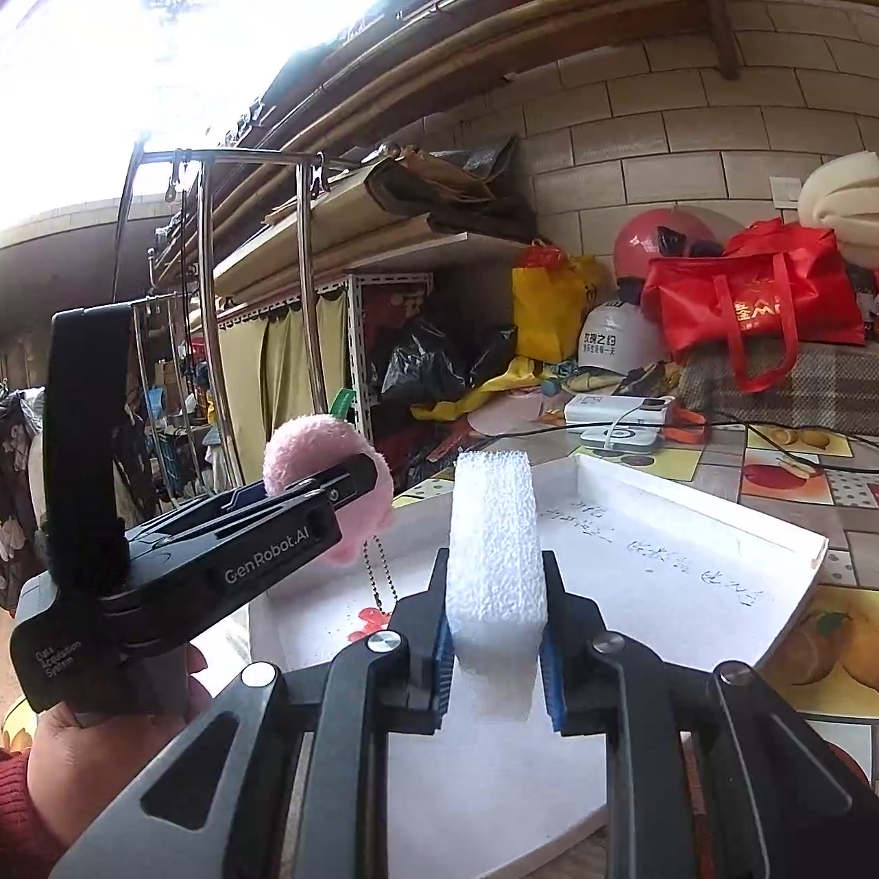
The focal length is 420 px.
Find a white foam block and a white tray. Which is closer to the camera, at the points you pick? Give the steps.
White foam block: pixel (494, 564), depth ≈ 9.2 cm
White tray: pixel (685, 570), depth ≈ 26.9 cm
Compare the depths: 9.2 < 26.9
Answer: white foam block
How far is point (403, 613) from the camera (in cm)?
9.2
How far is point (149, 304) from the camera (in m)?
1.636
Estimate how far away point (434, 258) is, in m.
0.946
